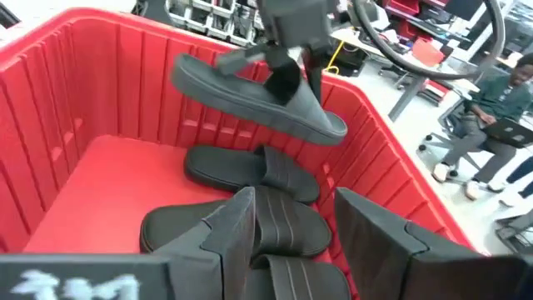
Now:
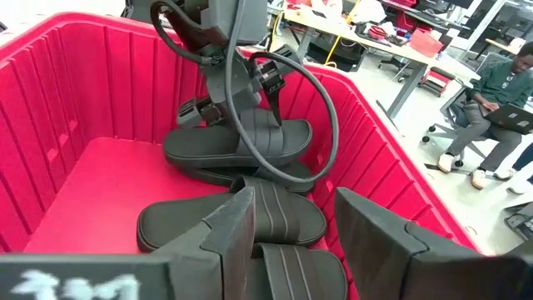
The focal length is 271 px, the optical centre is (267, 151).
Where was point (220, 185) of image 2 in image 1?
[226, 191]
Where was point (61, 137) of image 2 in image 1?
[66, 135]
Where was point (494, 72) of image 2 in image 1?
[492, 84]
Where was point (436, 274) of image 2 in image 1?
on the gripper
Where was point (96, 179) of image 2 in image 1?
[99, 179]
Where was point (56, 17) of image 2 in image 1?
[68, 12]
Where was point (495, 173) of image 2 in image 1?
[488, 185]
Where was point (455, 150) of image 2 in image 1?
[451, 160]
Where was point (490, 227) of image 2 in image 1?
[481, 238]
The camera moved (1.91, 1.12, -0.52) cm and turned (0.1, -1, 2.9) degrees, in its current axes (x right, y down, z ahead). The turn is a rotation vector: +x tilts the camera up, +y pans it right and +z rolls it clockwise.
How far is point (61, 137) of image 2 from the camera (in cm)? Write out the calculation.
Same point in image 1: (66, 135)
Lens distortion: small
Corrected for the turn = (66, 135) rotated by (-0.1, 1, -2.9) degrees = (73, 146)
Shift in x = 73 - 61 = 12 px
Pixels from centre = 73 - 267 = -194 px
Depth = (focal length * move right - pixels from centre * move ahead) / shift = (271 * 1.91 - (-194) * (-0.52)) / 12 = (517.61 - 100.88) / 12 = 416.73 / 12 = 34.7 cm
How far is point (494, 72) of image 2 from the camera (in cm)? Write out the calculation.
Same point in image 1: (492, 84)
Lens distortion: small
Corrected for the turn = (492, 84) rotated by (-0.1, 1, -2.9) degrees = (496, 72)
Shift in x = 496 - 494 = 2 px, too small to triangulate
Estimated depth ≈ 235.7 cm
